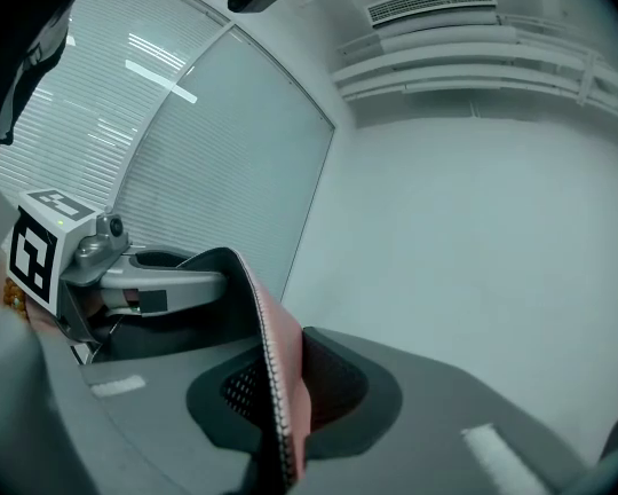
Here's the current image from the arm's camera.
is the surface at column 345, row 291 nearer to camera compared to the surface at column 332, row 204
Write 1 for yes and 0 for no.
1

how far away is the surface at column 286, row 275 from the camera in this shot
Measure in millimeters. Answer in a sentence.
I'd estimate 1169 millimetres.

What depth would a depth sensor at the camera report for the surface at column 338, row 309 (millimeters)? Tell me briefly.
Roughly 1146 millimetres from the viewpoint.

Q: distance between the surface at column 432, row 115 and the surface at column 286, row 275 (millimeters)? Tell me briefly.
Around 1737 millimetres.

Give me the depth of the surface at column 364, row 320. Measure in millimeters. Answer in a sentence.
The depth is 1041 millimetres.

